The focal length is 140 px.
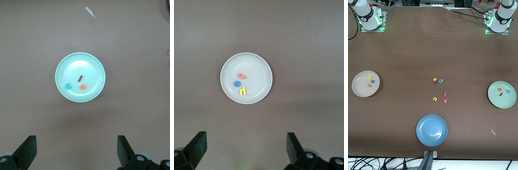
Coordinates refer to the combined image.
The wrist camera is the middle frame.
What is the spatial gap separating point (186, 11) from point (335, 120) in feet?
2.381

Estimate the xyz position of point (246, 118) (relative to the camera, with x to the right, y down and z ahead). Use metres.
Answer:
(-0.055, 0.143, 0.579)

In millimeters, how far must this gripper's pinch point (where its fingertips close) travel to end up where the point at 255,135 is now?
459

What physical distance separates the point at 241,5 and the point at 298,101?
0.424 m

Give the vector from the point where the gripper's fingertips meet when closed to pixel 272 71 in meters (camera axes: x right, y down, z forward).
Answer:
(0.065, -0.114, 0.374)

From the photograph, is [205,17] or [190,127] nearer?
[205,17]

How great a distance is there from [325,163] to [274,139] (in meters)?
0.528

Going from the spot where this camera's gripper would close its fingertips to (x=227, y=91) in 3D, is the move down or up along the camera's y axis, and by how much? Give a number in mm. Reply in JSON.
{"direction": "up", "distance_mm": 36}

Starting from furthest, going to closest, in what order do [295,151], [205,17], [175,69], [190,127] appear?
[190,127]
[175,69]
[205,17]
[295,151]

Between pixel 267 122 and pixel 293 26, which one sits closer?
pixel 293 26

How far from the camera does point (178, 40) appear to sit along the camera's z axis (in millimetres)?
510

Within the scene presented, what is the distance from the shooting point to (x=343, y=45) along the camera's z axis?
1.705 feet

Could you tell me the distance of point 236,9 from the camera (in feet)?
1.604

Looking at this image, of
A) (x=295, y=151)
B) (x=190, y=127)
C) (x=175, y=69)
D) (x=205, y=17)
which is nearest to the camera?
(x=295, y=151)

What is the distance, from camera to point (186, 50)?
1.697 ft

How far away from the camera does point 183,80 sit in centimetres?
54.2

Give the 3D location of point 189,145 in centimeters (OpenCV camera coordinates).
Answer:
(-6.2, 5.3, 11.9)

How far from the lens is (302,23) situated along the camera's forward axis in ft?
1.647

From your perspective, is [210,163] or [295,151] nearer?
[295,151]

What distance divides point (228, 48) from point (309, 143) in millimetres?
530

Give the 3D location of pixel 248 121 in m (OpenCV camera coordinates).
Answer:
(-0.043, 0.154, 0.581)

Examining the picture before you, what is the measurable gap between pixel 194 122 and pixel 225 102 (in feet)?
0.556

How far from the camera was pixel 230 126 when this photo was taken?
586mm

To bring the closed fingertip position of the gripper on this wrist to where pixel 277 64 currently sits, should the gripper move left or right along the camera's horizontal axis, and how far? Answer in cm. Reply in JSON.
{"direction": "right", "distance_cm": 8.5}

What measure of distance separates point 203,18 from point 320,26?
1.403 ft

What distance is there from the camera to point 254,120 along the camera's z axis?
0.581m

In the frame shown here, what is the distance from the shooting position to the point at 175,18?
0.492 meters
